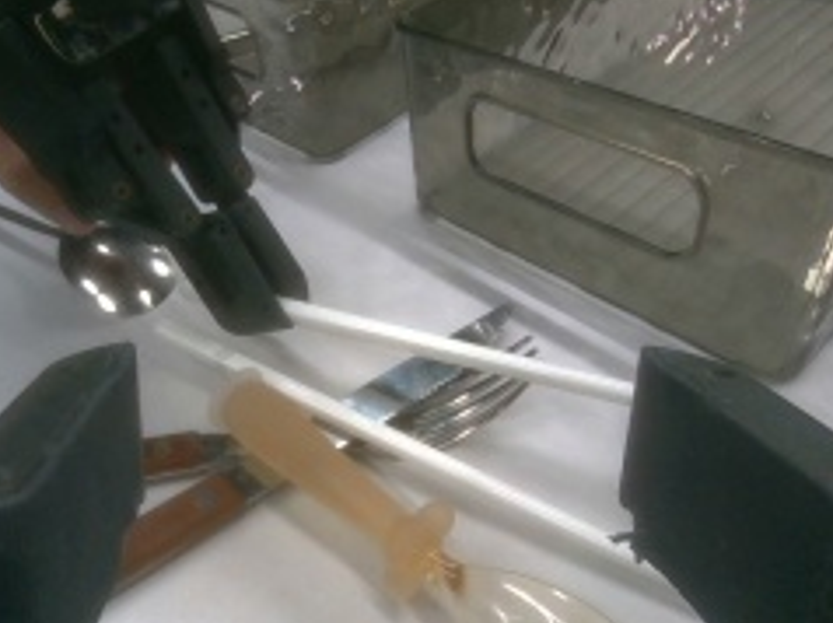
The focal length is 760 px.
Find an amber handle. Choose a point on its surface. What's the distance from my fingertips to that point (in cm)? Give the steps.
Where the fingertips would meet: pixel (374, 384), depth ≈ 11.2 cm
Amber handle: pixel (183, 523), depth ≈ 20.8 cm
Forward = object depth − fingertip depth = 20.8 − 11.2 = 9.6 cm
Right of the fingertips ≈ -4.4 cm
Down from the fingertips ≈ 4.4 cm
Total distance = √(forward² + right² + down²) = √(9.6² + (-4.4)² + 4.4²) = 11.4 cm
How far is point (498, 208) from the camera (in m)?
0.267
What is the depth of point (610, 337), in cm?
24.5
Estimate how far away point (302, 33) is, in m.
0.300
